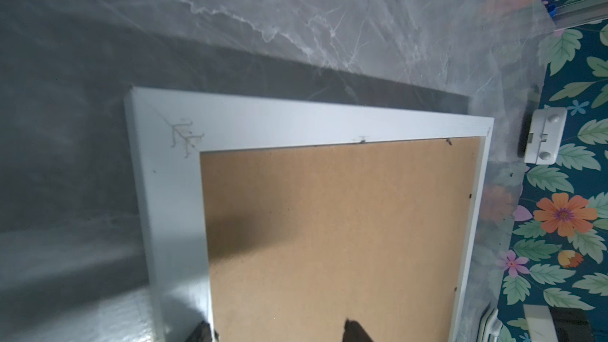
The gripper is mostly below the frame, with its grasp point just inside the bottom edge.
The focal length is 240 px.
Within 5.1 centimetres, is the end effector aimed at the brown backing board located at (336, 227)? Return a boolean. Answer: True
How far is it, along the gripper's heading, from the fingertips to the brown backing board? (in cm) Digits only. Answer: 5.6
